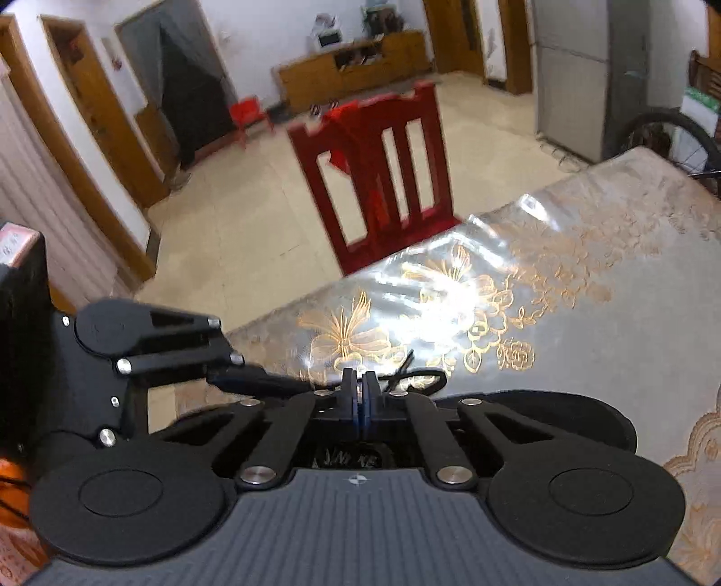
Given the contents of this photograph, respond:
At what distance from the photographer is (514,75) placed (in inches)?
89.01

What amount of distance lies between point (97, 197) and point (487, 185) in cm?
205.6

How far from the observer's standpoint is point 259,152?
2721 mm

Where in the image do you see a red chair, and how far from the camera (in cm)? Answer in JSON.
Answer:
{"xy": [379, 180], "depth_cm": 77.1}

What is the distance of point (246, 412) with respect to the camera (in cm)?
7.9

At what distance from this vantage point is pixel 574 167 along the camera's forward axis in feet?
5.07

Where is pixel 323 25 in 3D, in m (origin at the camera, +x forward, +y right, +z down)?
(2.673, -0.365, -2.818)

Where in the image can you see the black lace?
(419, 377)

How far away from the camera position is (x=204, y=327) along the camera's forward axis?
19.0 centimetres

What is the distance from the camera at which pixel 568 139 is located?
1.60 metres

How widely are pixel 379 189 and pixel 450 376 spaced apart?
24.05 inches

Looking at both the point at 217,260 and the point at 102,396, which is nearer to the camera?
the point at 102,396

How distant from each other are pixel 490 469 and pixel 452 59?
13.298 ft

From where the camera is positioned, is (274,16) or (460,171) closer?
(460,171)

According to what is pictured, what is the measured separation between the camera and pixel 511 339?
27.3 cm

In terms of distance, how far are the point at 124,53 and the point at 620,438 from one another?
3.92 meters

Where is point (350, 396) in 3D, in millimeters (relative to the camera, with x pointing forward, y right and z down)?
(102, -3, 32)

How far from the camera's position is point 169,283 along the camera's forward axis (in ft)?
5.77

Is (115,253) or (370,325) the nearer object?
(370,325)
